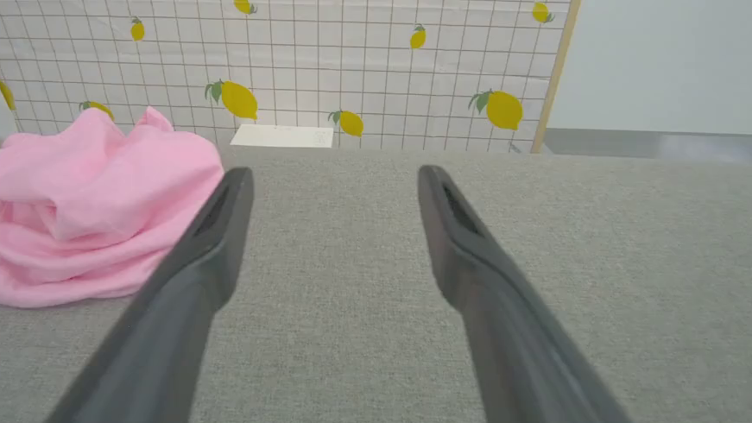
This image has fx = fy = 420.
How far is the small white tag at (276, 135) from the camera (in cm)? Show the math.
Actual size: about 21.8 cm
Edges: (236, 134), (332, 138)
Size in pixels = sqrt((332 - 236)^2 + (138 - 134)^2) = 96 px
Depth = focal length * actual size / size in pixels = 420 * 21.8 / 96 = 95.4 cm
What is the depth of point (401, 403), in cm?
21.1
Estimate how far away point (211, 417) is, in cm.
20.8
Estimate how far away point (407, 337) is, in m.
0.24
